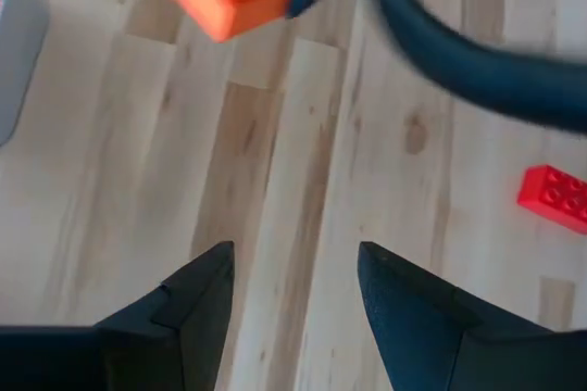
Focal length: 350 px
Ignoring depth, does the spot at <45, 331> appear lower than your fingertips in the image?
Yes.
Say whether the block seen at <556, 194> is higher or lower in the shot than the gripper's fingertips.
The block seen at <556, 194> is higher in the shot.
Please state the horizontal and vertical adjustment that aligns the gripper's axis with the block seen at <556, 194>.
To line the gripper up with the block seen at <556, 194> in its own frame, it should move 204 mm to the right and 31 mm down.
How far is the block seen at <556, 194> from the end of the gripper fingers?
The gap between the jaw tips and the block seen at <556, 194> is about 256 mm.
